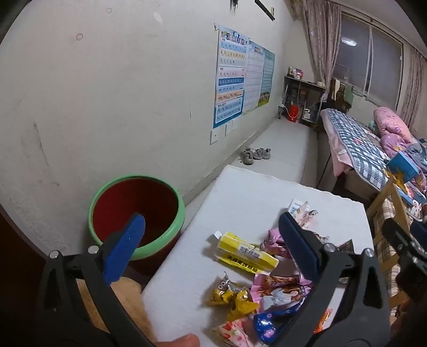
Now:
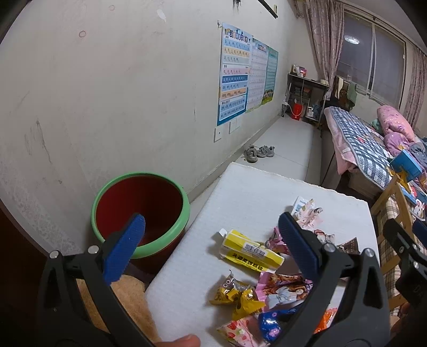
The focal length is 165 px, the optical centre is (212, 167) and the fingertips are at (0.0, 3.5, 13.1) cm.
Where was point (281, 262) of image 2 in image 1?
[276, 264]
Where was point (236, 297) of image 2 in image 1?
[231, 298]
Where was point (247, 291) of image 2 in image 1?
[242, 292]
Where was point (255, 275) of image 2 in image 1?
[250, 277]
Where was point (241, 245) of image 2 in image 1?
[236, 247]
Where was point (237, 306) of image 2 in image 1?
[232, 308]
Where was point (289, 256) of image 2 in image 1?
[284, 257]
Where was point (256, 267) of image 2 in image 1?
[251, 268]
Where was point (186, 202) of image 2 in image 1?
[182, 205]
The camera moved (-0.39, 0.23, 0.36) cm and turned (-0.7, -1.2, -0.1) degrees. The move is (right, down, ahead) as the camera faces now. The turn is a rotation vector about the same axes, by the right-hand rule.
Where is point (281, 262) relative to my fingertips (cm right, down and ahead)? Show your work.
In image 1: (276, 264)
Lens distortion: too large to triangulate
Depth ≈ 23.9 cm
Right of the camera ≈ 12.4 cm
Down from the camera ≈ 16.9 cm
From the fingertips = (right, down, depth) - fingertips = (12.4, 16.9, 23.9) - (0.0, 3.5, 13.1) = (12.4, 13.4, 10.8) cm
Would the fingertips close on that exact spot? no
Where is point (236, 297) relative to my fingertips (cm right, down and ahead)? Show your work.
In image 1: (231, 298)
Lens distortion: too large to triangulate
Depth ≈ 19.7 cm
Right of the camera ≈ 3.8 cm
Down from the camera ≈ 20.5 cm
From the fingertips = (right, down, depth) - fingertips = (3.8, 20.5, 19.7) - (0.0, 3.5, 13.1) = (3.8, 17.0, 6.6) cm
Would the fingertips close on that exact spot? no
